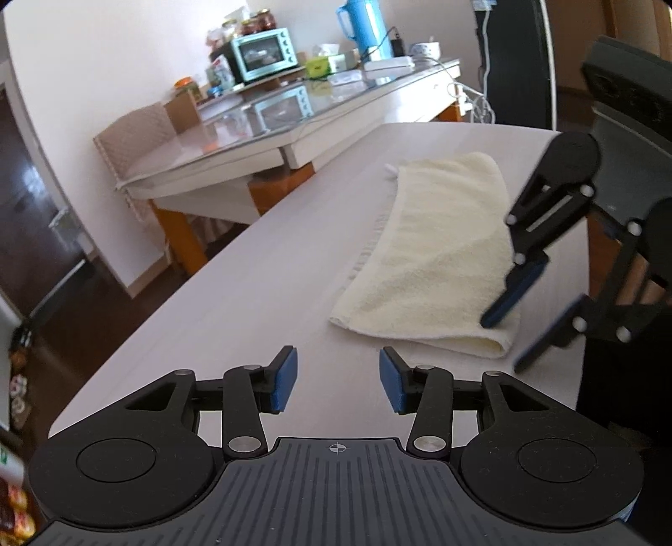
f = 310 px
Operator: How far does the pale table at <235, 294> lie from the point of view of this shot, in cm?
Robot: About 30cm from the camera.
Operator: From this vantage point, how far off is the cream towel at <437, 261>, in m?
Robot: About 0.24m.
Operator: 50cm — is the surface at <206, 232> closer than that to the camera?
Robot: no
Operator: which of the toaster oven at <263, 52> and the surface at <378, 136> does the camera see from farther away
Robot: That's the toaster oven at <263, 52>.
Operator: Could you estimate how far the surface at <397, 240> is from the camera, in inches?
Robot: Maybe 11in.
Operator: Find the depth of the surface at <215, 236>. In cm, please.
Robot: It's roughly 133cm from the lens.
